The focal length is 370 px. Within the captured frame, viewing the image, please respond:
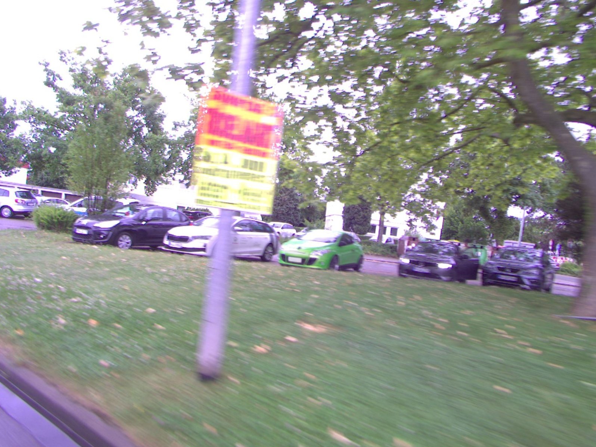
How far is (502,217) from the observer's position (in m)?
27.6

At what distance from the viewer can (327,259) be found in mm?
10818

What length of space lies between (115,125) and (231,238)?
519 inches

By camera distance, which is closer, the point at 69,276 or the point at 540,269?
the point at 69,276

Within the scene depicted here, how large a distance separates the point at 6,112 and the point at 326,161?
30.9 meters

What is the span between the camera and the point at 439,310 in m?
5.08

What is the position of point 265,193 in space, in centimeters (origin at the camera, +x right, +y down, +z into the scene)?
(-25, -23, 296)

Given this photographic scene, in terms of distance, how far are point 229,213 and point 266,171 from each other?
1.41 ft

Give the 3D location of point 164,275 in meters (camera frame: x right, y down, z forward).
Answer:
(-2.31, 0.87, 6.49)

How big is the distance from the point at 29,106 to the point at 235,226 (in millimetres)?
28020

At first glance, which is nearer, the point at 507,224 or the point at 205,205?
the point at 205,205

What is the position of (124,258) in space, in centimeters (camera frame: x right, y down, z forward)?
(-367, 72, 803)

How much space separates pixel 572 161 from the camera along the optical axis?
5807mm

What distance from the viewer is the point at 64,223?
13.4m

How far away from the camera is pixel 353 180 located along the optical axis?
11605 mm

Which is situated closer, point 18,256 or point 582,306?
point 582,306

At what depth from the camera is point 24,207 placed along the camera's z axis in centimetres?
2098

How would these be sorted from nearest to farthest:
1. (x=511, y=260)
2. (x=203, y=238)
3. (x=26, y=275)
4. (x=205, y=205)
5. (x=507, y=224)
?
(x=205, y=205) → (x=26, y=275) → (x=203, y=238) → (x=511, y=260) → (x=507, y=224)

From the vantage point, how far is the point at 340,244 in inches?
467

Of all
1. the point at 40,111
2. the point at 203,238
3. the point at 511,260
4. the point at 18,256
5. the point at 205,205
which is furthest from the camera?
the point at 40,111

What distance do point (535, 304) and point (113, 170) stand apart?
1480cm

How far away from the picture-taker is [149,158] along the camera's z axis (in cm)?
2500

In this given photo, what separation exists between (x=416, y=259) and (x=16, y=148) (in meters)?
25.0
